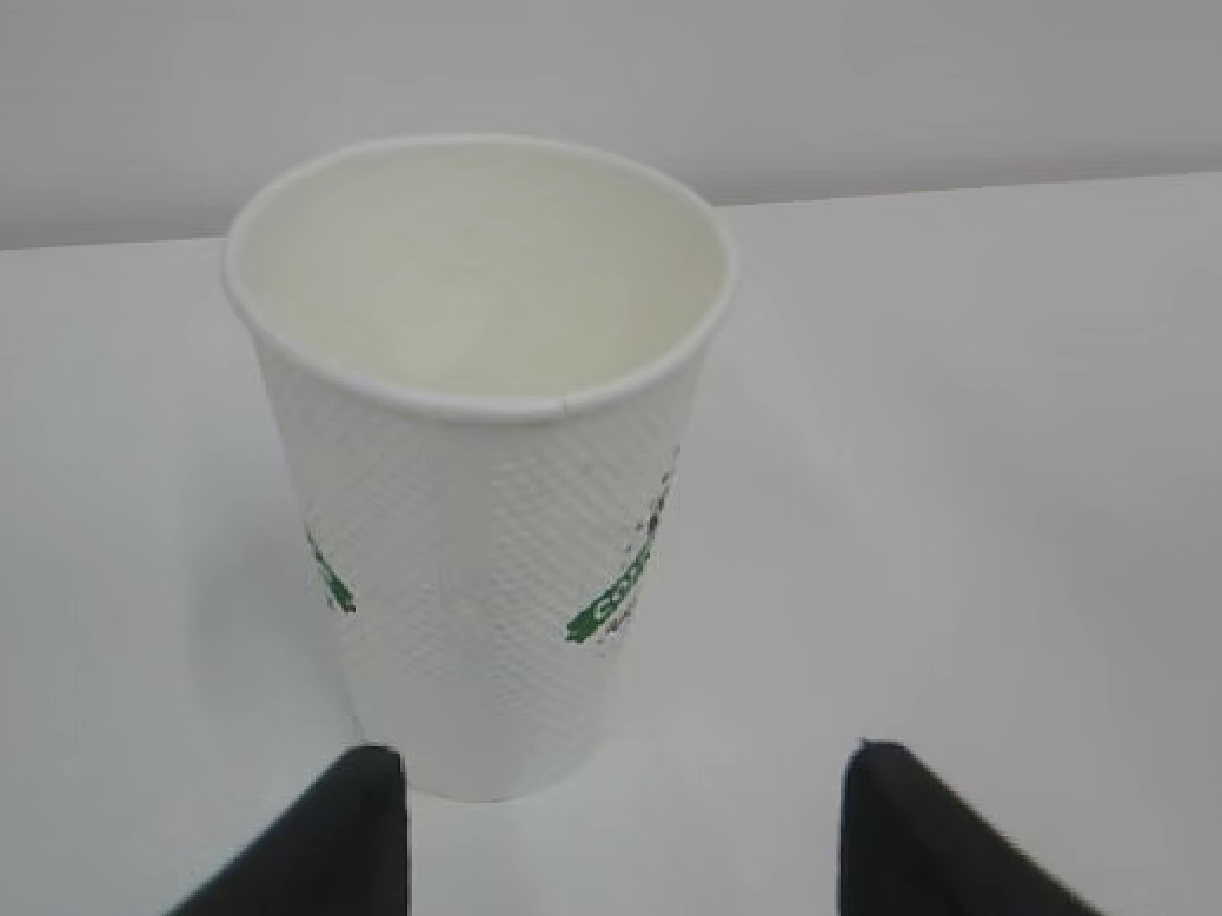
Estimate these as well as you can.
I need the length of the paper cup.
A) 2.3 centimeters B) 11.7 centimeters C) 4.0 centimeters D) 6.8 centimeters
B)
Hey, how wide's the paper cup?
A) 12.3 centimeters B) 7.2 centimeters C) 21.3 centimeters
B)
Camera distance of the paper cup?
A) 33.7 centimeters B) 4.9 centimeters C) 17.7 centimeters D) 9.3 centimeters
C)
